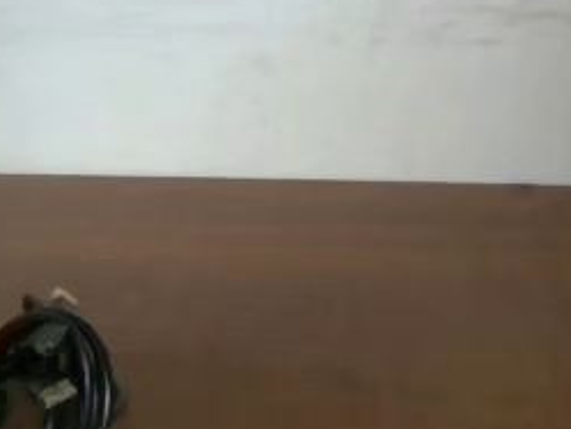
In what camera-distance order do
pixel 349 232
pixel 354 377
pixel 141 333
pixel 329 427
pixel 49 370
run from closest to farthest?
pixel 49 370 < pixel 329 427 < pixel 354 377 < pixel 141 333 < pixel 349 232

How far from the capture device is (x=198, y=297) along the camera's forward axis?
18.53 inches

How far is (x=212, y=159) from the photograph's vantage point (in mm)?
640

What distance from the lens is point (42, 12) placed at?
598mm

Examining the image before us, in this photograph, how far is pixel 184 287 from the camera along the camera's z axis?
0.48m

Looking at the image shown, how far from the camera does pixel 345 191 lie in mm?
615

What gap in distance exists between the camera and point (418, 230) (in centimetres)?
55.0

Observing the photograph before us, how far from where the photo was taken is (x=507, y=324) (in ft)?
1.45

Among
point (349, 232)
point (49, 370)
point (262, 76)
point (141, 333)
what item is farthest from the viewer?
point (262, 76)

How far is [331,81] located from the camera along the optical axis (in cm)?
60.3

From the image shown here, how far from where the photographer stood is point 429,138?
0.61 m

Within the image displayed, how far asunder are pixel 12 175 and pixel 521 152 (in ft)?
1.43

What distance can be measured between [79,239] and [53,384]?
0.27 meters

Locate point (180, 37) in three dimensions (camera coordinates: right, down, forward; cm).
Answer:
(-8.5, -14.0, 59.7)

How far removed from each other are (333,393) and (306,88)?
0.29 meters

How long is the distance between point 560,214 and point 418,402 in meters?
0.25

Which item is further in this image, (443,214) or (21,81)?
(21,81)

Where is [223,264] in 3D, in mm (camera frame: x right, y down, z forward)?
(-43, 35, 507)

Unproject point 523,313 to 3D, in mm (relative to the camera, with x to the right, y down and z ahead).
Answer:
(140, 59, 453)

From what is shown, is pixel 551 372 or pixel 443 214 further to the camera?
pixel 443 214

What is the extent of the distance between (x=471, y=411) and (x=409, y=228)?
0.20m

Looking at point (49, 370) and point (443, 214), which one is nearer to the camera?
point (49, 370)

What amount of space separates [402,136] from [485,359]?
9.77 inches
